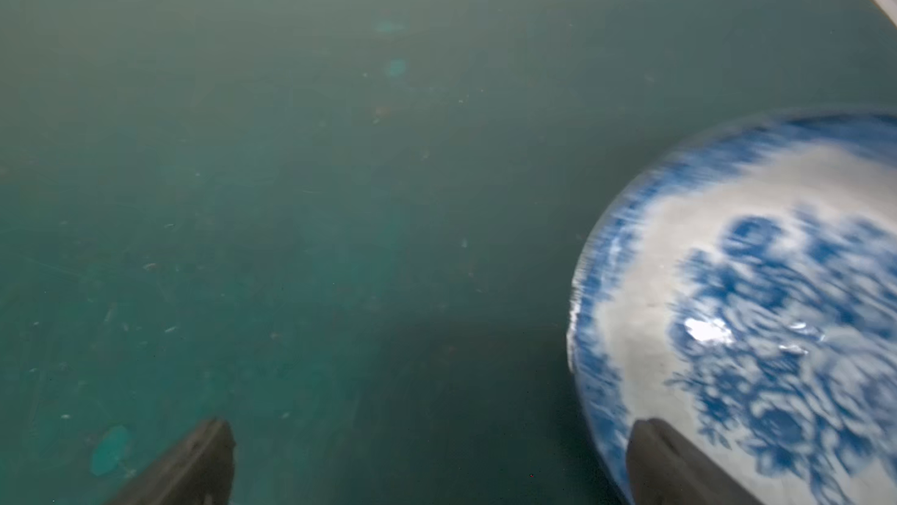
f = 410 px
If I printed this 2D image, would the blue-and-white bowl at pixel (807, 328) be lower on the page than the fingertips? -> No.
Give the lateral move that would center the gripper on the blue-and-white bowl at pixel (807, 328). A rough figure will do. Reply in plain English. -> Something like 129 mm to the right.
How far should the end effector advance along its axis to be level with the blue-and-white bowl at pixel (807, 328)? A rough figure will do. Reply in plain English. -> Around 44 mm to go.
